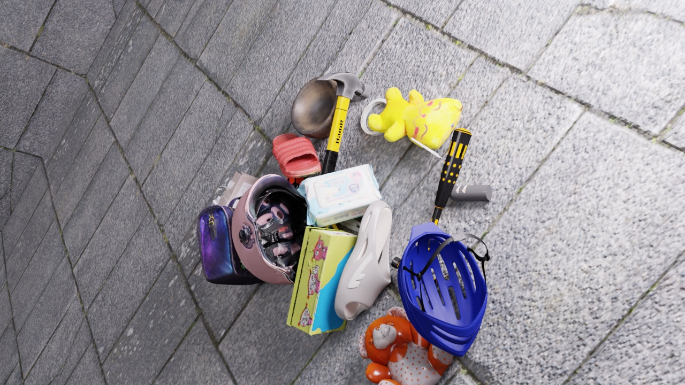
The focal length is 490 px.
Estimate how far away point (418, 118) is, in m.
1.027
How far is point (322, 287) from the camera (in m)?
1.035
